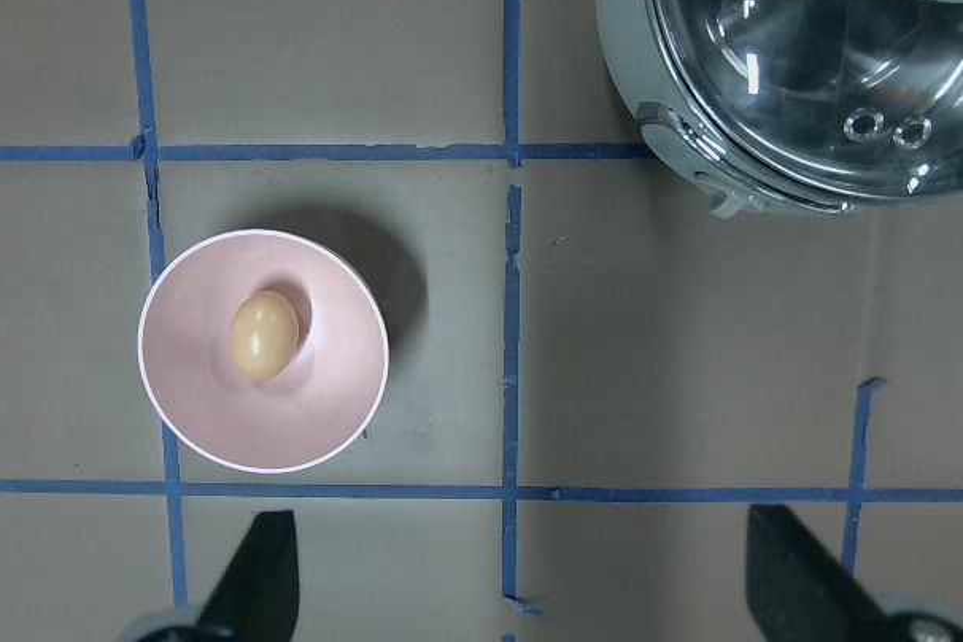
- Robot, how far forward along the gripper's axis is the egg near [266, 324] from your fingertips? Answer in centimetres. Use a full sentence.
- Counting only the direction the gripper points, the egg near [266, 324] is ahead of the jaw tips by 30.2 cm.
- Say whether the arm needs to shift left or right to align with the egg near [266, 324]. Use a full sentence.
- In this image, the egg near [266, 324] sits on the gripper's left.
